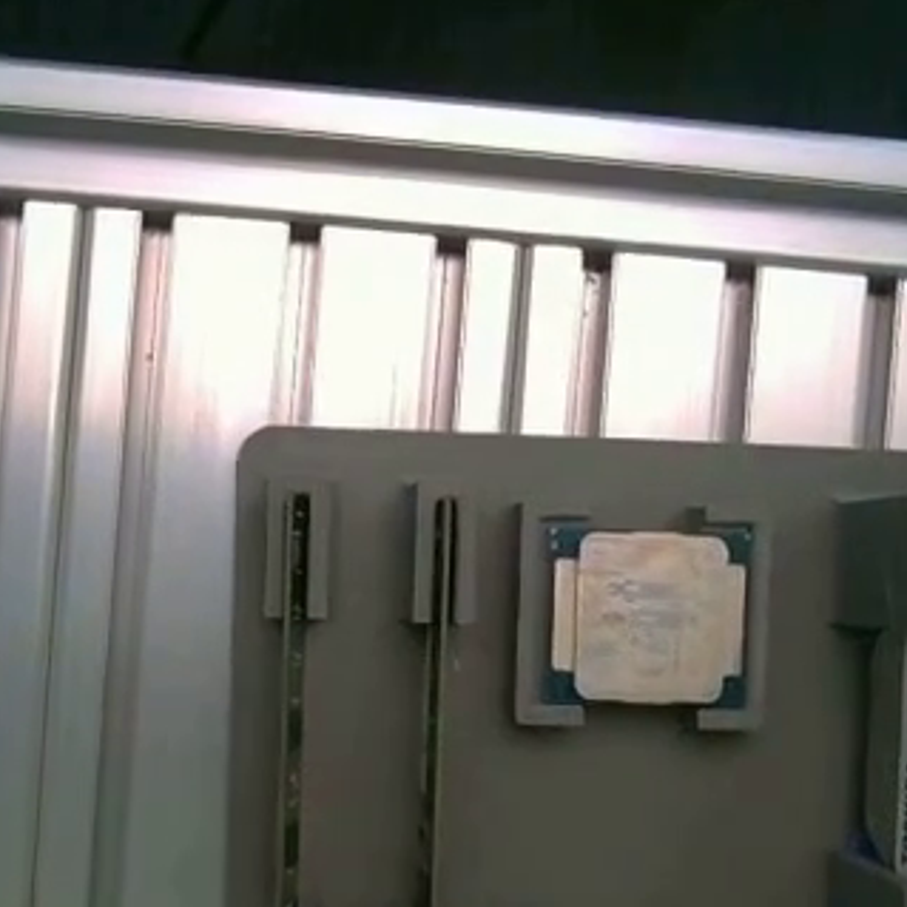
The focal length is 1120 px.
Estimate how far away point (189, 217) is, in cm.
30.1
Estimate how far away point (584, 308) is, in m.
0.305
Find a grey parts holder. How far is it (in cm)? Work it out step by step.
Position in the image: (652, 843)
Edge pixels: (233, 795), (858, 815)
Size in the image = sqrt((858 - 233)**2 + (815 - 795)**2) = 625 px
Physical size ~ 16.7 cm
Depth = focal length * physical size / size in the image = 1120 * 16.7 / 625 = 29.9 cm
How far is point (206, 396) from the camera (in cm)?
30.1
